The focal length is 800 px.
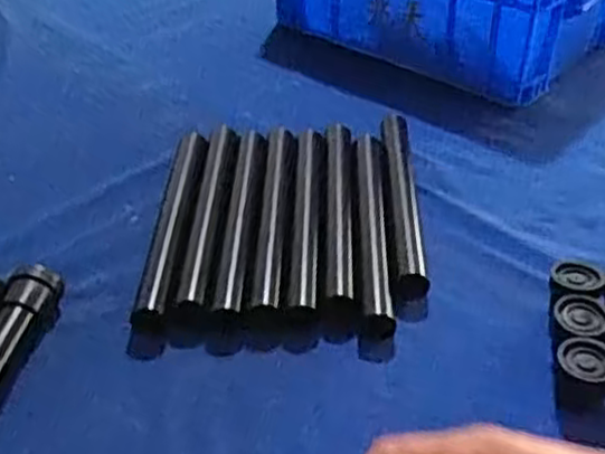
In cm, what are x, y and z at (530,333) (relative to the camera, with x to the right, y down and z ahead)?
(15.4, 7.2, 53.5)

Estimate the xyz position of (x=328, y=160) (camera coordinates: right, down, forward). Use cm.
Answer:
(2.1, -5.3, 64.2)

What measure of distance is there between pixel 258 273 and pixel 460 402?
16.1 centimetres

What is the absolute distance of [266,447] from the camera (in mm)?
459

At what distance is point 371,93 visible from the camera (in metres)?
0.84

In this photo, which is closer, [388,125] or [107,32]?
[388,125]

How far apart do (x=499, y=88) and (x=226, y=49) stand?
0.27m

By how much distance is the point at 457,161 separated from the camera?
2.254ft

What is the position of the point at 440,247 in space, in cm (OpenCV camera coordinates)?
(10.3, 1.6, 59.6)

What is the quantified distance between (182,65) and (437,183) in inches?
11.75

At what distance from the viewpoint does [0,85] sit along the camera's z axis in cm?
79.8

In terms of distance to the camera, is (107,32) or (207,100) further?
(107,32)

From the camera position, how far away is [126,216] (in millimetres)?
625

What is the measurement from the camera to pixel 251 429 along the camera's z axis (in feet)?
1.54

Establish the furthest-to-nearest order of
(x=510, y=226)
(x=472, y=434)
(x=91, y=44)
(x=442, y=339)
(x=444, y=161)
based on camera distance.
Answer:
(x=91, y=44) > (x=444, y=161) > (x=510, y=226) > (x=442, y=339) > (x=472, y=434)

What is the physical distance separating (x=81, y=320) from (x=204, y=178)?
0.490 ft

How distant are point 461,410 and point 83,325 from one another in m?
0.25

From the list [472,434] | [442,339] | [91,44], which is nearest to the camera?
[472,434]

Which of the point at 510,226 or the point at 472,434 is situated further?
the point at 510,226

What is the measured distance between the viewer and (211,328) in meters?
0.53

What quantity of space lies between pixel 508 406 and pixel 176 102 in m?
0.42

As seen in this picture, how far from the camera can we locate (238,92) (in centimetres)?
79.6

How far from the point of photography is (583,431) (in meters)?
0.48
